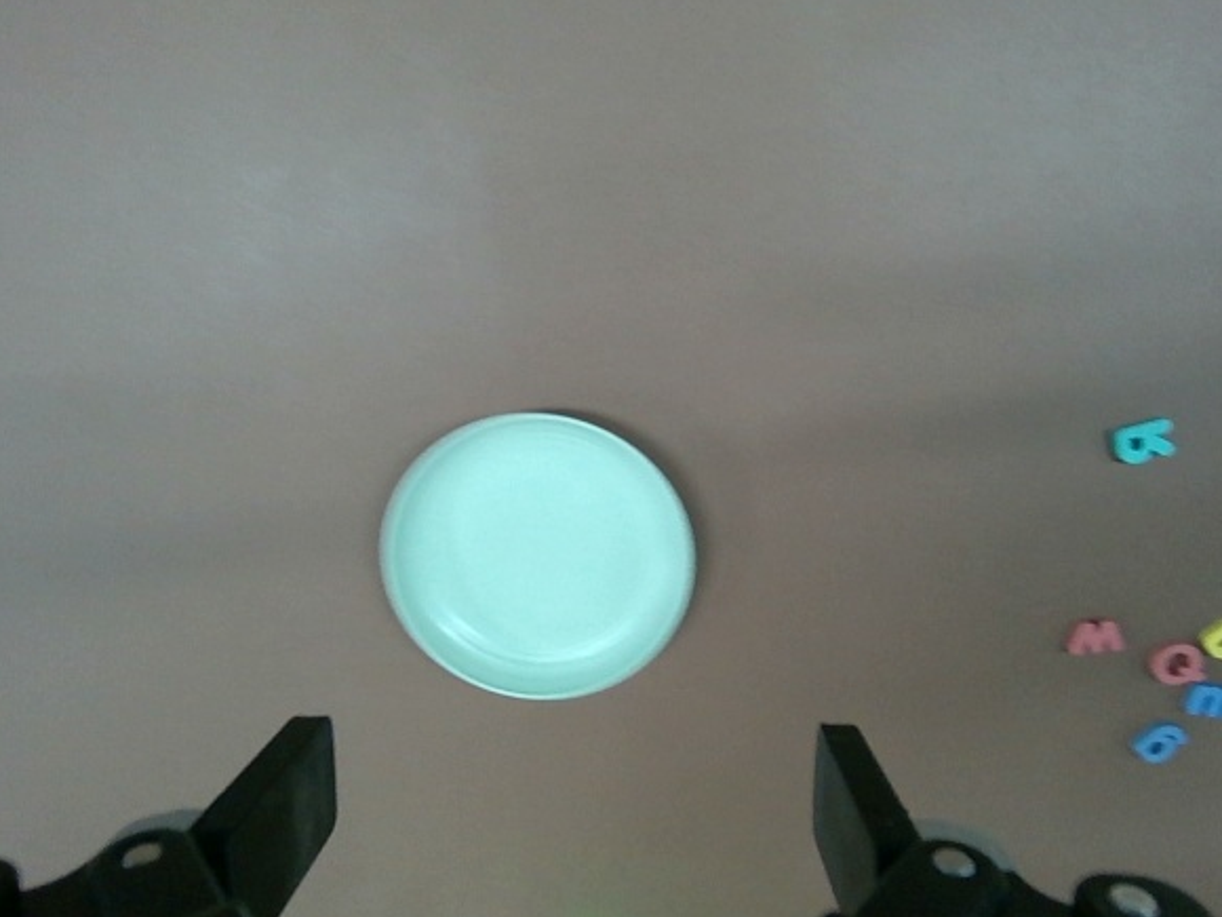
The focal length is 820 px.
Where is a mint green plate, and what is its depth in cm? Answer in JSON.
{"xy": [534, 551], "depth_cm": 55.2}
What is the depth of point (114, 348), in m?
0.52
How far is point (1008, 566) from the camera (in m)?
0.56
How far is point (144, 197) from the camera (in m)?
0.50
